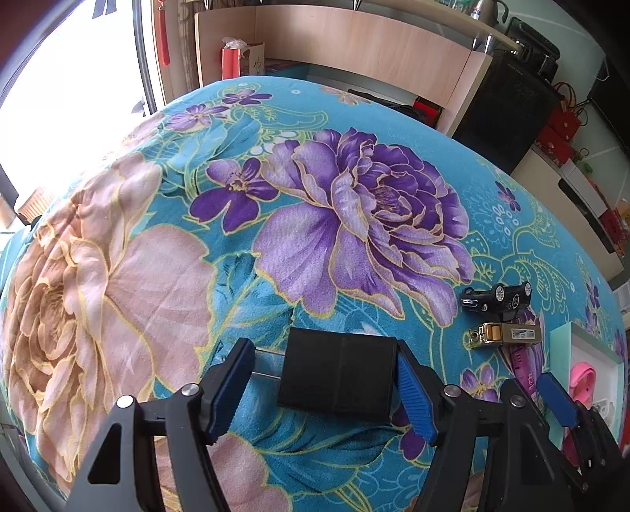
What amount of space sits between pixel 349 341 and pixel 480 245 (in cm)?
16.2

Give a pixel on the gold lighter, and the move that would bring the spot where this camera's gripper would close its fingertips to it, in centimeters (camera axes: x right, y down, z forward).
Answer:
(504, 335), offset (13.1, 0.6, 0.0)

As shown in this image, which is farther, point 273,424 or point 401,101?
point 401,101

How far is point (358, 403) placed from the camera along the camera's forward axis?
0.098 metres

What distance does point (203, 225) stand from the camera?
0.497ft

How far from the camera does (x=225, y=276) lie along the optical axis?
0.139m

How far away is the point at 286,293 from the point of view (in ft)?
0.461

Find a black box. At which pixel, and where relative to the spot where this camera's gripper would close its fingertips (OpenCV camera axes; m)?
[339,372], offset (0.009, 0.009, -0.026)

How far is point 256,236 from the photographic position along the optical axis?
0.155 m

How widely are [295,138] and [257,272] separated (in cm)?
14.9

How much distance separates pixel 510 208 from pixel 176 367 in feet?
1.161

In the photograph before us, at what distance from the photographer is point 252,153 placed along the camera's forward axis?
0.620 feet

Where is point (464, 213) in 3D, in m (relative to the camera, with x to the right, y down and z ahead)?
(0.140, -0.062, 0.199)

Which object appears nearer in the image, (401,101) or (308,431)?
(308,431)

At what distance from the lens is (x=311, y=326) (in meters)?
0.133

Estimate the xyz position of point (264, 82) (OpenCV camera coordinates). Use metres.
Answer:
(-0.086, -0.300, 0.275)

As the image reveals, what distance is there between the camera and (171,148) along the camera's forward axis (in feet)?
0.586

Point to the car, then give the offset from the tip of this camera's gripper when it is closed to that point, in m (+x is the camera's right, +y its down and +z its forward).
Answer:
(496, 297), offset (0.114, -0.022, -0.005)

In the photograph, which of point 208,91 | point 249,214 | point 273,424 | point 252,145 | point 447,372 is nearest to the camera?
point 273,424

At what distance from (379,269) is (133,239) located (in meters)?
0.178
